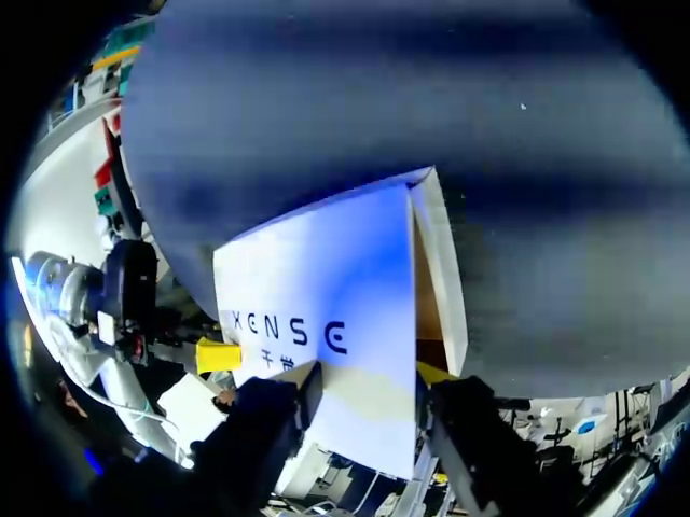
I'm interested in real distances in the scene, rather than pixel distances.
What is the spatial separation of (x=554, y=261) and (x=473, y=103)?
0.324 feet

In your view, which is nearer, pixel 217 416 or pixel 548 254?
pixel 548 254

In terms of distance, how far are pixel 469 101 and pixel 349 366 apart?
0.455 feet

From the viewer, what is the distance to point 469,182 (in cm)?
9.9

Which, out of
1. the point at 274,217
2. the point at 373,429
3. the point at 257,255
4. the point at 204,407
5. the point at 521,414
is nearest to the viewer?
the point at 373,429

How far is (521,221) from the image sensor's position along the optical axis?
0.10 meters

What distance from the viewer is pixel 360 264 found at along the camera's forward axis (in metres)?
0.09

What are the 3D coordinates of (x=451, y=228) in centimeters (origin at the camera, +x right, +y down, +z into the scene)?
(5.1, -2.6, 11.8)

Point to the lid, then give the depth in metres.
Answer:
(325,279), 0.105 metres

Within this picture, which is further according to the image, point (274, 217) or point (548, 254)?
point (274, 217)

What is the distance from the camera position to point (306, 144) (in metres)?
0.12

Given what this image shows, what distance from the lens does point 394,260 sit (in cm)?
8.6

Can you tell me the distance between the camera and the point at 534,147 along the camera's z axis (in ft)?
0.23

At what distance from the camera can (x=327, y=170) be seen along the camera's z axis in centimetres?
13.0

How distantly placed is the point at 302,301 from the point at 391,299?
0.05m

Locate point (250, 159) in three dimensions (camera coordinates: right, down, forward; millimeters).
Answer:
(-87, -92, 148)

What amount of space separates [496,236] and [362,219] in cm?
7.8

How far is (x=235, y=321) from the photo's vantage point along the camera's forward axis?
0.552 feet
